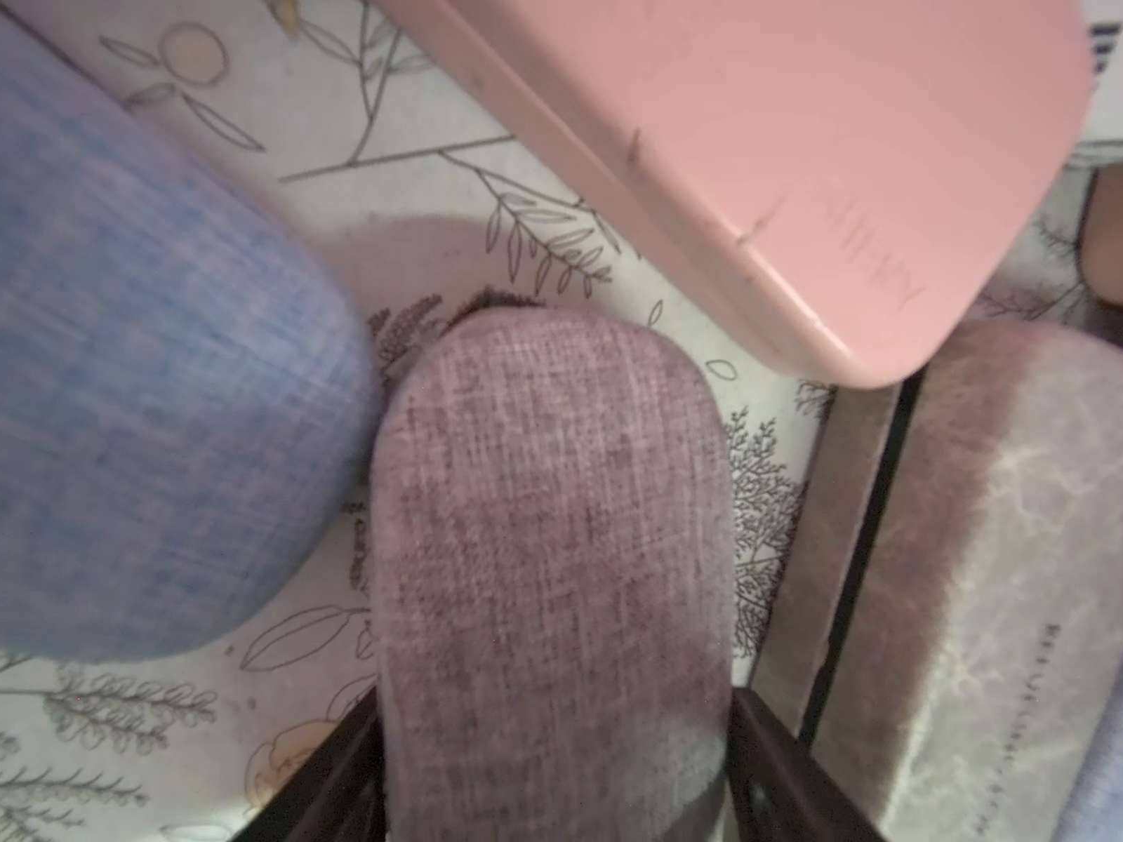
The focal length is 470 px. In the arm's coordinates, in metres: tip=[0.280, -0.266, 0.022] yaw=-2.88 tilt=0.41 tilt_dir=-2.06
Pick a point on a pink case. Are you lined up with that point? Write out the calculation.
Pink case: at (823, 153)
Spot straight below the gripper: (577, 700)
Error right in the picture ≈ 0.032 m
Error up in the picture ≈ 0.092 m
Picture right, in the arm's axes = (cos(yaw), sin(yaw)) = (cos(-2.88), sin(-2.88)) = (-0.966, -0.259)
Picture up, in the arm's axes = (-sin(yaw), cos(yaw)) = (0.259, -0.966)
Move = error right × picture right + error up × picture up = 0.032 × (-0.966, -0.259) + 0.092 × (0.259, -0.966) = (-0.007, -0.097) m
New position = tip + move = (0.280, -0.266) + (-0.007, -0.097) = (0.273, -0.363) m
Length of the move = √((-0.007)² + (-0.097)²) = 0.097 m
Lined up (within 0.02 m)? 0.097 ≥ 0.02, so no
